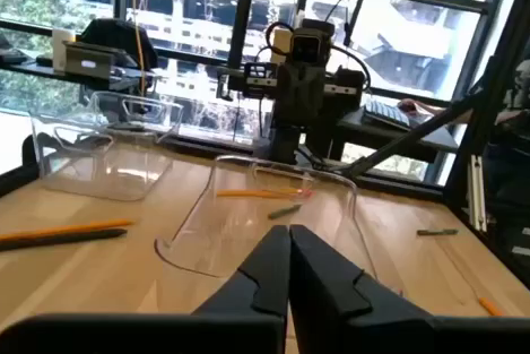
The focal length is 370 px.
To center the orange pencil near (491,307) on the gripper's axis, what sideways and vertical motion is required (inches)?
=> 10.4 inches right and 9.0 inches down
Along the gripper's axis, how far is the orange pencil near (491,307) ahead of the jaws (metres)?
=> About 0.252 metres
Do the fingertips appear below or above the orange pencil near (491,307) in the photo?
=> Above
